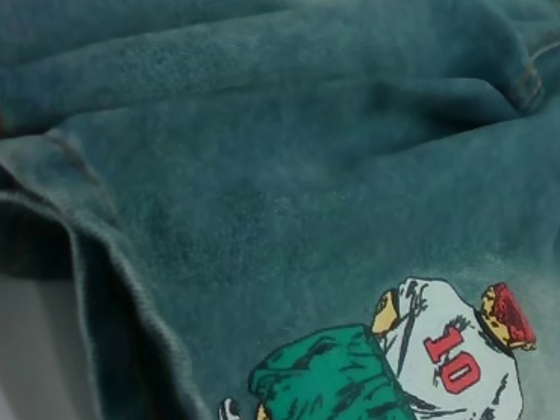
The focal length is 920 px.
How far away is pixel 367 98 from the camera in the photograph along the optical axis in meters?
0.292

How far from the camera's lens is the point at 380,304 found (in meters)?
0.263

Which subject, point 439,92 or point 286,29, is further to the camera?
point 439,92

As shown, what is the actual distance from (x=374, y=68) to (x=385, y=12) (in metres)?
0.019

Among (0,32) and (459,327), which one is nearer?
(0,32)

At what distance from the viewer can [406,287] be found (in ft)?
0.905

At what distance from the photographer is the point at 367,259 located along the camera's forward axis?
0.864 feet

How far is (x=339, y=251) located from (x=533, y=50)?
162mm

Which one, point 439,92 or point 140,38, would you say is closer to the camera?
point 140,38

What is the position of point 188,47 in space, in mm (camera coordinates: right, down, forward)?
(-22, -39, 225)

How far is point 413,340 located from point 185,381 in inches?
3.78

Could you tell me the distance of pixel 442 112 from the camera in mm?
320

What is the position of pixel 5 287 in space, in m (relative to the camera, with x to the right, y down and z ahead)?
(-0.056, 0.016, 0.191)

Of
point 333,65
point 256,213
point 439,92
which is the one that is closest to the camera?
point 256,213

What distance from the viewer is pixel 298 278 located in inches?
9.47

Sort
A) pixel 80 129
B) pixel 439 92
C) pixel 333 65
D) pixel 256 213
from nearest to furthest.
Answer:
1. pixel 80 129
2. pixel 256 213
3. pixel 333 65
4. pixel 439 92

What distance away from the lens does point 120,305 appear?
19.0 centimetres

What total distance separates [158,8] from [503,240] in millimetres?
144

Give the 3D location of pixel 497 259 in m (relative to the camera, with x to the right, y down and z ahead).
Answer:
(0.076, 0.017, 0.321)

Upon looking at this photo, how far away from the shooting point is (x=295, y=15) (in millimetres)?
259

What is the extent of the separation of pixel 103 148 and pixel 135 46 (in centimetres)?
3.0

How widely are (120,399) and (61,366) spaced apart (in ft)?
0.047

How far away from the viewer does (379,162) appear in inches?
10.81
